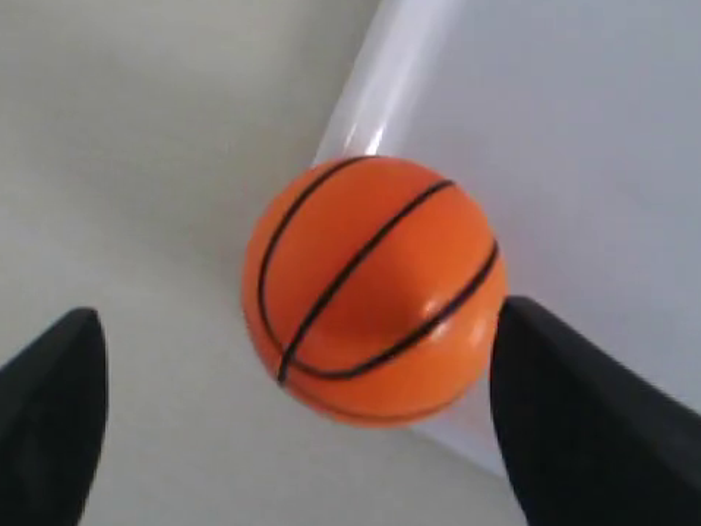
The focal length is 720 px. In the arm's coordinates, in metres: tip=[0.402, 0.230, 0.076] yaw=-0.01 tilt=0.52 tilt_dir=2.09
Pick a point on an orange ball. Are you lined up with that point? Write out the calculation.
Orange ball: at (373, 289)
Where the gripper would land: (335, 345)
Gap right in the picture ≈ 0.007 m
Gap up in the picture ≈ 0.012 m
Picture right, in the arm's axes = (cos(yaw), sin(yaw)) = (cos(-0.01), sin(-0.01)) = (1.000, -0.010)
Picture up, in the arm's axes = (-sin(yaw), cos(yaw)) = (0.010, 1.000)
Move = gap right × picture right + gap up × picture up = 0.007 × (1.000, -0.010) + 0.012 × (0.010, 1.000) = (0.007, 0.012) m
New position = tip + move = (0.402, 0.230) + (0.007, 0.012) = (0.409, 0.242) m
Length of the move = √(0.007² + 0.012²) = 0.014 m
Lined up (within 0.02 m)? 0.014 < 0.02, so yes
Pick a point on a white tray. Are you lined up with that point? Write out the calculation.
White tray: at (651, 135)
Where the gripper would land: (335, 345)
Gap right in the picture ≈ 0.069 m
Gap up in the picture ≈ 0.049 m
Picture right, in the arm's axes = (cos(yaw), sin(yaw)) = (cos(-0.01), sin(-0.01)) = (1.000, -0.010)
Picture up, in the arm's axes = (-sin(yaw), cos(yaw)) = (0.010, 1.000)
Move = gap right × picture right + gap up × picture up = 0.069 × (1.000, -0.010) + 0.049 × (0.010, 1.000) = (0.069, 0.048) m
New position = tip + move = (0.402, 0.230) + (0.069, 0.048) = (0.471, 0.278) m
Length of the move = √(0.069² + 0.048²) = 0.084 m
Lined up (within 0.02 m)? 0.084 ≥ 0.02, so no
